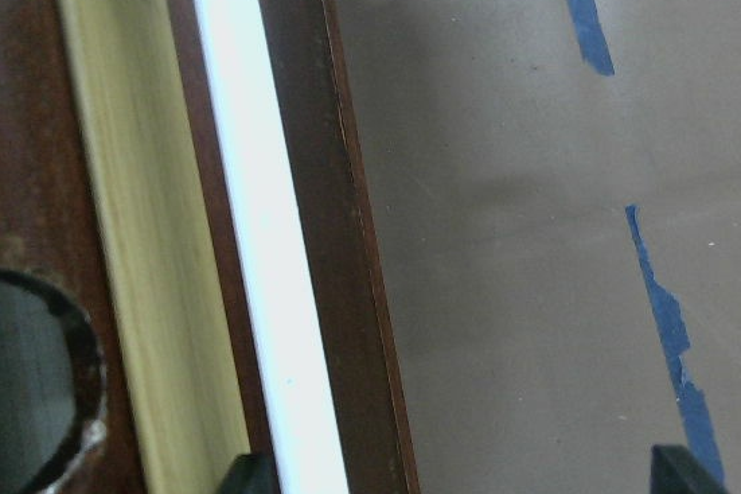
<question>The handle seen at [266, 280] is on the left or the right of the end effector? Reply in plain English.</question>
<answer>To reach the handle seen at [266, 280], the hand has to go left.</answer>
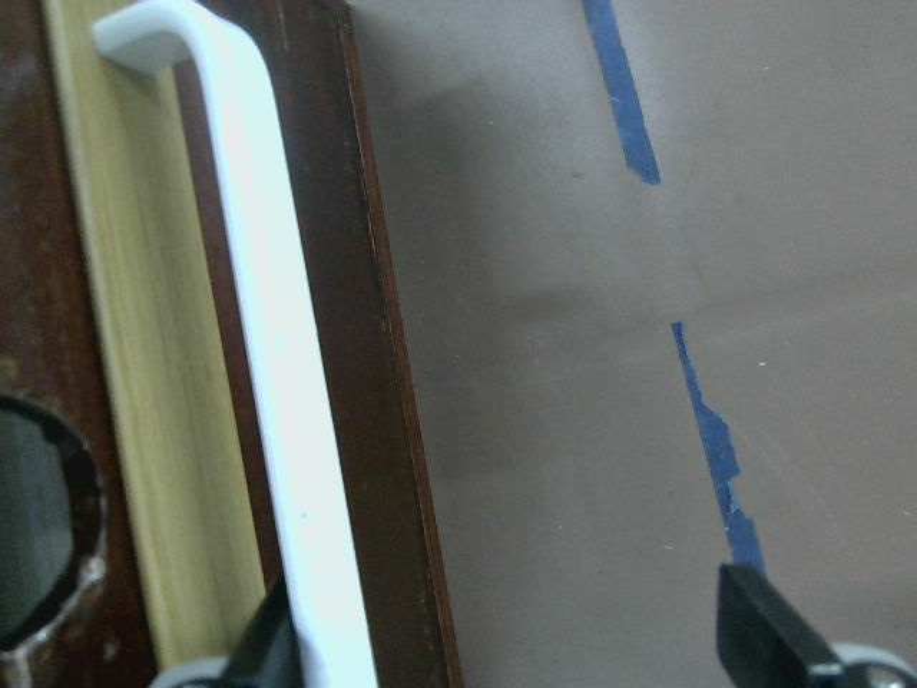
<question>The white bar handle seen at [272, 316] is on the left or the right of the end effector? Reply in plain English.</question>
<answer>To reach the white bar handle seen at [272, 316], the hand has to go left.</answer>
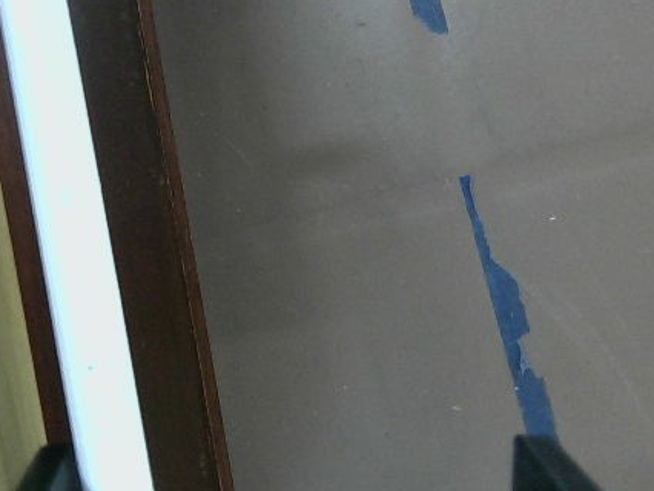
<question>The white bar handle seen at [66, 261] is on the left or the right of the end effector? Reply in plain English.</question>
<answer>To reach the white bar handle seen at [66, 261], the hand has to go left.</answer>
